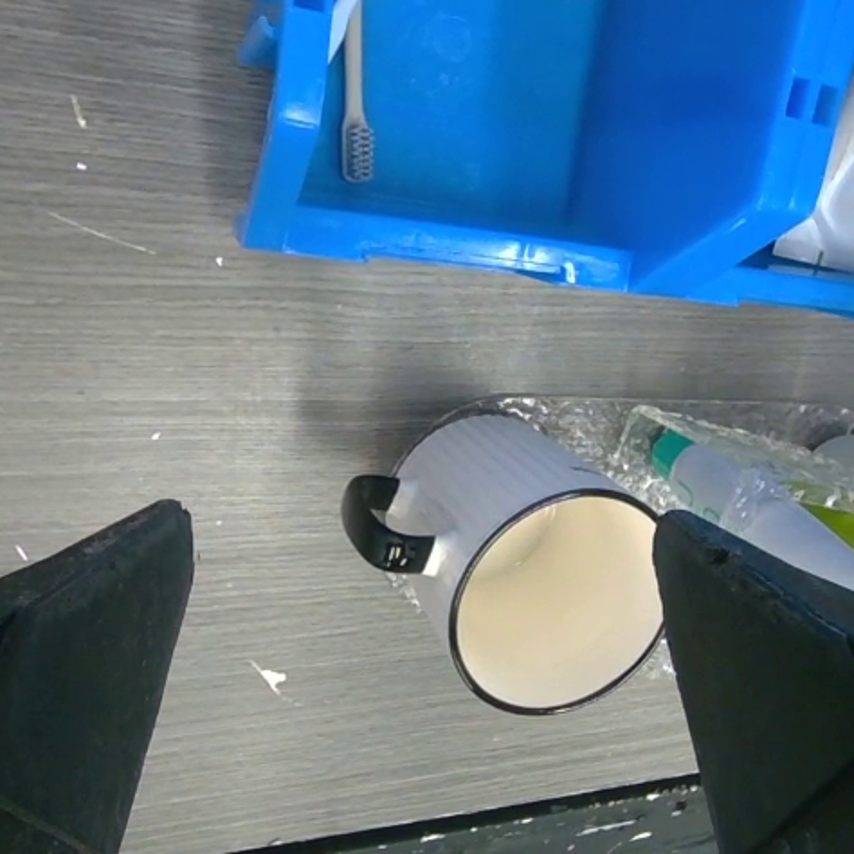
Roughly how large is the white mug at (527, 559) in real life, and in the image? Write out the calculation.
Physical size ≈ 12.0 cm
Edge pixels: (427, 436), (624, 678)
Apparent size = sqrt((624 - 427)^2 + (678 - 436)^2) = 312 px
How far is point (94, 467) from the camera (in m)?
0.302
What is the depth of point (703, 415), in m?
0.386
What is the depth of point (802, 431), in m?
0.411
